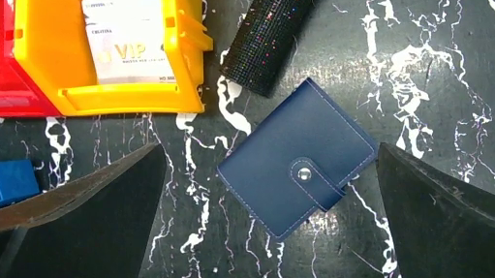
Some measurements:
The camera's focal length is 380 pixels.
Operator: To slip past the yellow bin at x=128, y=98 without contact, should the gripper travel along the left or right part of the frame?
Robot: right
Operator: To drop the yellow bin at x=128, y=98 out of the shot soonest, which way should the camera pan, left or right?
Robot: right
